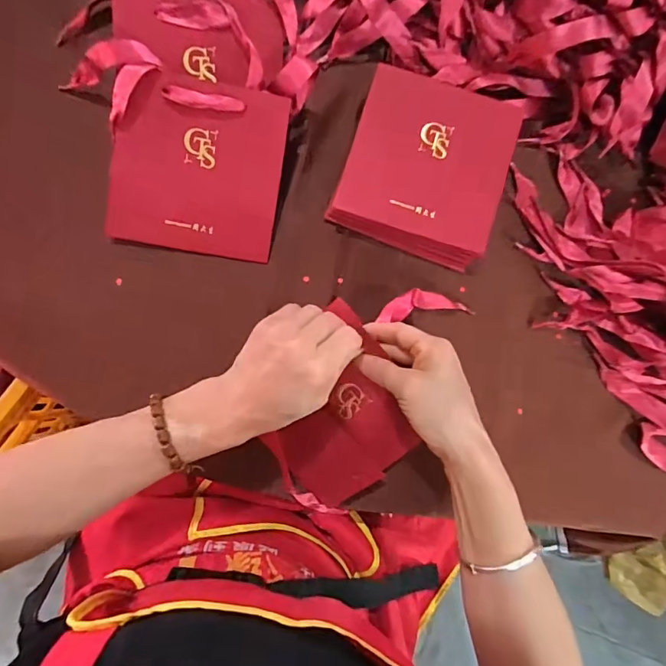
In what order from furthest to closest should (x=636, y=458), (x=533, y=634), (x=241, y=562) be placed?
1. (x=636, y=458)
2. (x=241, y=562)
3. (x=533, y=634)

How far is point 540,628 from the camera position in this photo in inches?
11.62

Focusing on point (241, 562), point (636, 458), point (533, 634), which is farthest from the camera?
point (636, 458)

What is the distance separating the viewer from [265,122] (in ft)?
1.214

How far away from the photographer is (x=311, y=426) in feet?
1.246

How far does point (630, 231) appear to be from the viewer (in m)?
0.410

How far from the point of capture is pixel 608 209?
45.3 cm

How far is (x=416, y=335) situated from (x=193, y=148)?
0.245m

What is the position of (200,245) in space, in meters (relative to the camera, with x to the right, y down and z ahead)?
(-0.119, -0.079, 0.396)

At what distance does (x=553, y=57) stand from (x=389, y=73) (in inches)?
6.12

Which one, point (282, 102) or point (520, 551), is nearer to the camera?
point (520, 551)

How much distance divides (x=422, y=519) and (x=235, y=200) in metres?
0.410

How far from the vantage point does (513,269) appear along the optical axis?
0.414m

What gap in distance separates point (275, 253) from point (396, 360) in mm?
150

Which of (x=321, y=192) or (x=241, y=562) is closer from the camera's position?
(x=241, y=562)

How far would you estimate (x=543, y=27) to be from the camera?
1.273 ft

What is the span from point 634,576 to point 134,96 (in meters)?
0.692

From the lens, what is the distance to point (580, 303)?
421mm

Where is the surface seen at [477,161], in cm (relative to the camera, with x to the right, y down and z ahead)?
(12.8, -15.2, 39.0)

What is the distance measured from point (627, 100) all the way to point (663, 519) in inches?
15.27

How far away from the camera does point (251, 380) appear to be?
299 mm

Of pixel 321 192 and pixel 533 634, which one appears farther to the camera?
pixel 321 192

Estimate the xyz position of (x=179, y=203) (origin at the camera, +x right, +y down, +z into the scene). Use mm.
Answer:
(-135, -114, 385)
